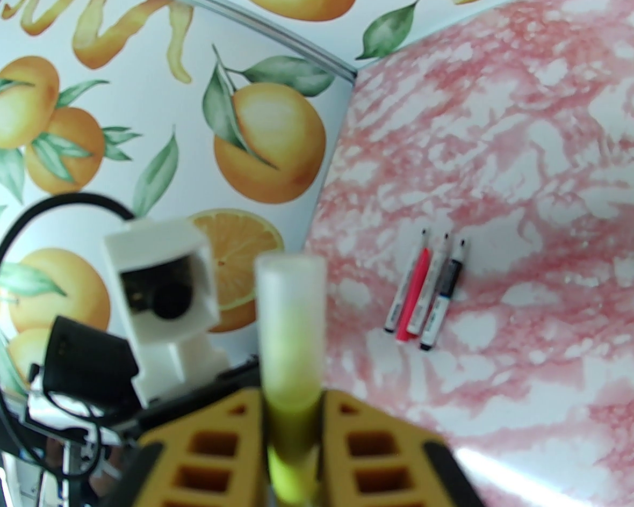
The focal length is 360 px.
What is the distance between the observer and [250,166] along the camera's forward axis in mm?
752

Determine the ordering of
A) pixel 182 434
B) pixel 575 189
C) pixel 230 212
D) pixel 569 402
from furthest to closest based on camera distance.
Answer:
pixel 230 212 → pixel 575 189 → pixel 569 402 → pixel 182 434

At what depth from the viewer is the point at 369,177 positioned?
60.3 cm

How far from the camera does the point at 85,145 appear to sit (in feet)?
1.896

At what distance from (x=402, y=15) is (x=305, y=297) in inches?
27.14

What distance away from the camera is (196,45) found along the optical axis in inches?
25.75

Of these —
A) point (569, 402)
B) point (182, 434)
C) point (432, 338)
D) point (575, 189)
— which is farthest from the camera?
point (432, 338)

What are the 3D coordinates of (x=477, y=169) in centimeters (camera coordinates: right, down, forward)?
(19.8, -9.9, 39.9)

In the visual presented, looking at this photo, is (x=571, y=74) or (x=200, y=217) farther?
(x=200, y=217)

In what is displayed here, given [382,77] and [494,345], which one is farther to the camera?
[382,77]

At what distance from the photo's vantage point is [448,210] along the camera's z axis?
0.427 metres

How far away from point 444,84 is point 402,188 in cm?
18.5

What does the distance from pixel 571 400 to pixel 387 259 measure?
33.0 cm

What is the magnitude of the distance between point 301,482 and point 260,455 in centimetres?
3.2

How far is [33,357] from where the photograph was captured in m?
0.560

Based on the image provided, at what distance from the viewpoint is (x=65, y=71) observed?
0.525 m

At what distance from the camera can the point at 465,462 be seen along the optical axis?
0.950ft

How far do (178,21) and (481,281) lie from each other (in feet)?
2.537

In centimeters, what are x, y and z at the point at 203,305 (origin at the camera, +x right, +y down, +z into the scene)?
(-4.5, 2.1, 13.9)

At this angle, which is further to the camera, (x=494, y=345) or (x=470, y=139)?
(x=470, y=139)

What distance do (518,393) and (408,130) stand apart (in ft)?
1.402

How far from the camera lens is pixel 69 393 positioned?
0.544 feet

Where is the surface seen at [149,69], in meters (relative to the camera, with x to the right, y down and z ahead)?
(-0.349, -0.385, 0.615)
